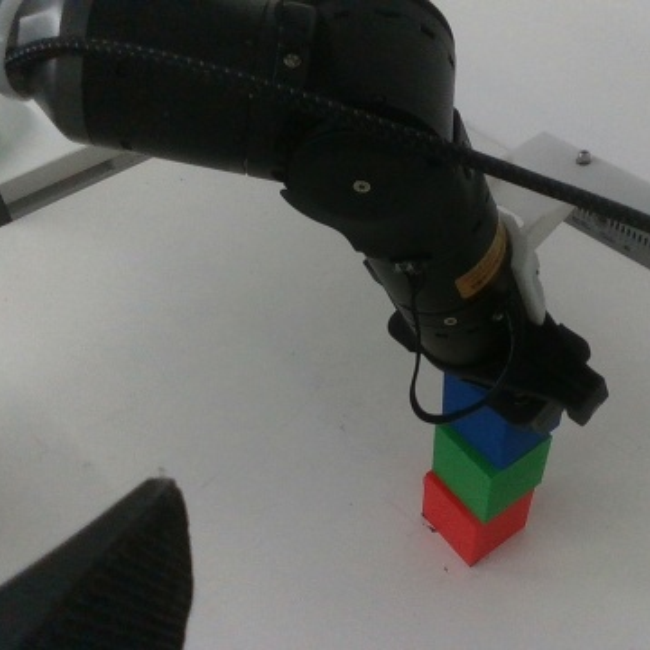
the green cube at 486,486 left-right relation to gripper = right
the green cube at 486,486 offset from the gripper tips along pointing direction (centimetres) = 30
